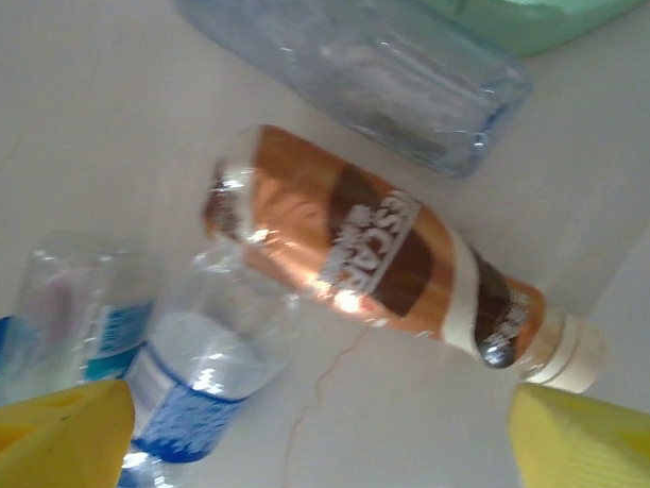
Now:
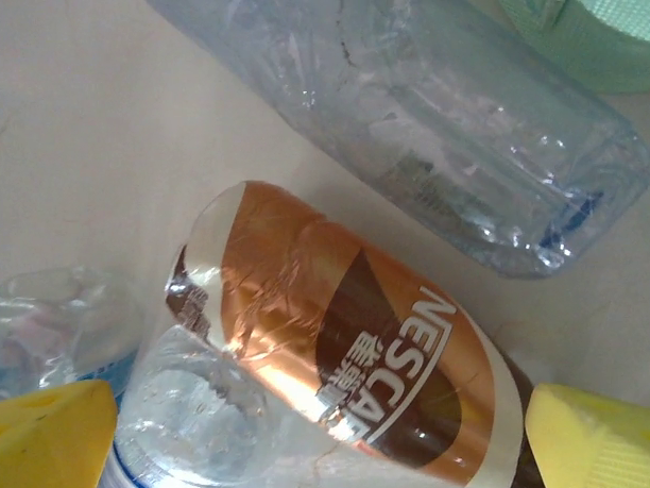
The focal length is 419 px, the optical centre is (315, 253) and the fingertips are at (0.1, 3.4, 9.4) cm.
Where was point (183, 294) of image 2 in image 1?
[221, 198]
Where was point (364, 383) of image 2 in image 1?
[362, 239]
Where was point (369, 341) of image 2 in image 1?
[361, 210]
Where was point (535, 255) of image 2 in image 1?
[470, 143]
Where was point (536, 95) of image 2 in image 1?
[456, 40]
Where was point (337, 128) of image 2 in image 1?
[327, 74]
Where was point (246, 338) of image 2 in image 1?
[271, 222]
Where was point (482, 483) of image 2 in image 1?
[453, 321]
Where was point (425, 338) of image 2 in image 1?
[401, 208]
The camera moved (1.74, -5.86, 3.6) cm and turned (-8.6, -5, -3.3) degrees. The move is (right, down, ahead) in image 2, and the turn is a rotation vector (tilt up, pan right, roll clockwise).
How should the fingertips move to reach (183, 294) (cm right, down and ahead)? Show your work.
Match in image 1: (221, 198)
Lens distortion: small
Without the rotation = (221, 198) rotated by (8.6, 5, 3.3) degrees = (262, 129)
Shift in y = 129 - 294 = -165 px
Pixels from centre = 129 - 253 = -124 px
Depth = (focal length × move down - pixels from centre × move ahead) / shift = (419 × (-5.86) - (-124) × 3.6) / (-165) = (-2455.34 - (-446.4)) / (-165) = -2008.94 / (-165) = 12.2 cm
Right of the camera = (x - centre x) × depth / focal length = (183 - 315) × 12.2 / 419 = -3.8 cm
Down from the camera = (y - centre y) × depth / focal length = (294 - 253) × 12.2 / 419 = 1.2 cm
Offset = (right, down, depth) - fingertips = (-3.8, 1.2, 12.2) - (0.1, 3.4, 9.4) = (-3.9, -2.2, 2.8) cm
Between the fingers? no
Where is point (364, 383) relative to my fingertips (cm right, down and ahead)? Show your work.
Match in image 1: (362, 239)
Lens distortion: small
Without the rotation = (362, 239) rotated by (8.6, 5, 3.3) degrees = (403, 179)
Shift in y = 179 - 383 = -204 px
Pixels from centre = 179 - 253 = -74 px
Depth = (focal length × move down - pixels from centre × move ahead) / shift = (419 × (-5.86) - (-74) × 3.6) / (-204) = (-2455.34 - (-266.4)) / (-204) = -2188.94 / (-204) = 10.7 cm
Right of the camera = (x - centre x) × depth / focal length = (364 - 315) × 10.7 / 419 = 1.3 cm
Down from the camera = (y - centre y) × depth / focal length = (383 - 253) × 10.7 / 419 = 3.3 cm
Offset = (right, down, depth) - fingertips = (1.3, 3.3, 10.7) - (0.1, 3.4, 9.4) = (1.2, -0.1, 1.3) cm
Between the fingers? maybe
